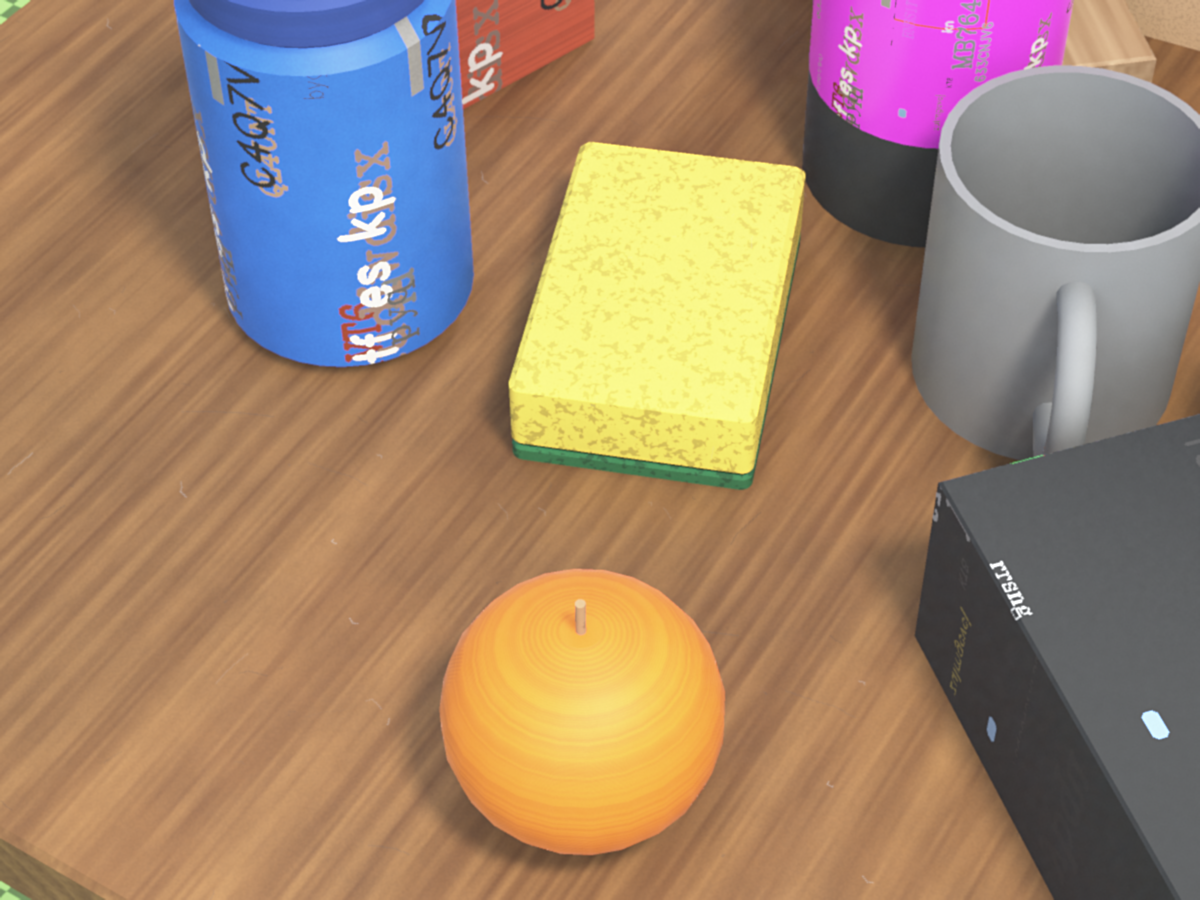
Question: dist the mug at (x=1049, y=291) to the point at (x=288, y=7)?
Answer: roughly 8.2 inches

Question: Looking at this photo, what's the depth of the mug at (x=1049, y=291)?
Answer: roughly 23.7 inches

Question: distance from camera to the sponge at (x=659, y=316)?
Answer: roughly 25.5 inches

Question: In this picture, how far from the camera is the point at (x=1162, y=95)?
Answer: roughly 24.9 inches

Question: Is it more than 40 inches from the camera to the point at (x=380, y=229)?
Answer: no

